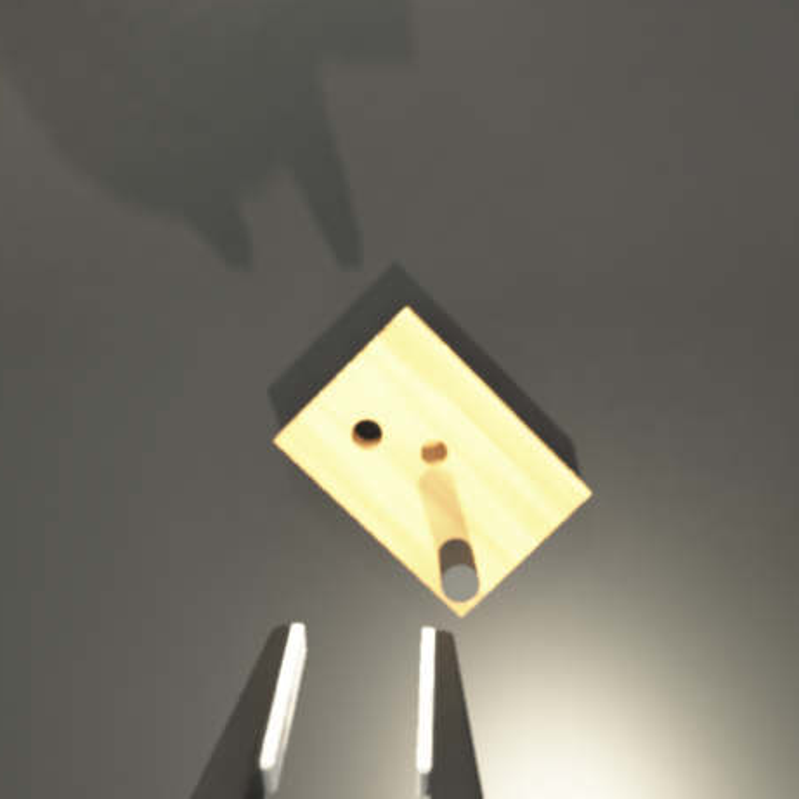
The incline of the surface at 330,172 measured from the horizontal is 0°.
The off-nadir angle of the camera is 10°.
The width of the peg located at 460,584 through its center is 0.8 cm.
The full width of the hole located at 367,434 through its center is 0.7 cm.
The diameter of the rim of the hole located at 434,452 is 0.6 cm.
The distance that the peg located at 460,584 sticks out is 1.6 cm.
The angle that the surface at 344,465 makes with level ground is 0°.
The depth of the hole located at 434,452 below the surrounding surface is 0.4 cm.
